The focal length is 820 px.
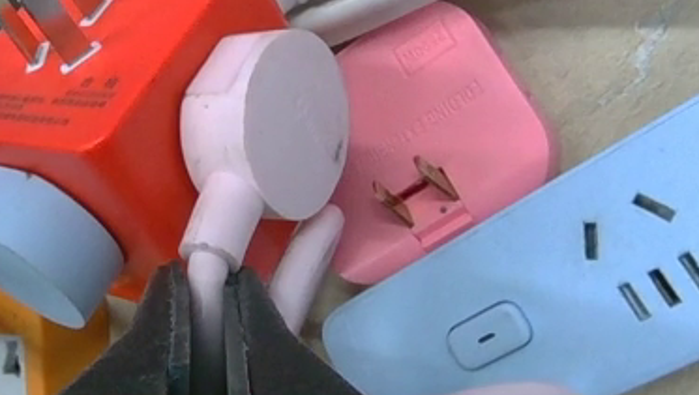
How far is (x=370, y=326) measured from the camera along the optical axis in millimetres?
199

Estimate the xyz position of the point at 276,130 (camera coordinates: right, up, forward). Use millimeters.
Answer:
(-14, 12, 147)

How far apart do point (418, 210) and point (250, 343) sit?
0.341ft

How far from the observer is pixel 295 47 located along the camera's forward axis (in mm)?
153

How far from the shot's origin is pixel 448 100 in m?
0.202

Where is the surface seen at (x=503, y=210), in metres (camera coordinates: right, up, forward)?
(0.034, -0.003, 0.194)

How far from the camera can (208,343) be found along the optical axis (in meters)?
0.105

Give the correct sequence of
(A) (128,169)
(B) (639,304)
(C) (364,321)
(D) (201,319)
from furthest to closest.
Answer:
(C) (364,321), (B) (639,304), (A) (128,169), (D) (201,319)

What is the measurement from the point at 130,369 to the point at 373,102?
12.7cm

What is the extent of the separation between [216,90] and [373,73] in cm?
7.3

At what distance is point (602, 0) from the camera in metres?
0.202

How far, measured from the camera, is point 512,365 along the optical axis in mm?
187

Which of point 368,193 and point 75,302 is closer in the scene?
point 75,302

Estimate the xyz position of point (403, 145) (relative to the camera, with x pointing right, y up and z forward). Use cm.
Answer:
(1.3, 1.3, 20.6)

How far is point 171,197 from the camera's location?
0.149 meters

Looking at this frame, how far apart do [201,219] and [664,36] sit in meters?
0.120

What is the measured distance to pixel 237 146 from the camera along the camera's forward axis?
0.462 ft

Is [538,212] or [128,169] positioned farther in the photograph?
[538,212]

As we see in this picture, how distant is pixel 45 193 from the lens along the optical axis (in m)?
0.146

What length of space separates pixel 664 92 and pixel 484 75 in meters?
0.040

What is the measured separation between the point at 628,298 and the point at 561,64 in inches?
2.37

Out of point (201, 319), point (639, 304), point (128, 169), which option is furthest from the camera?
point (639, 304)
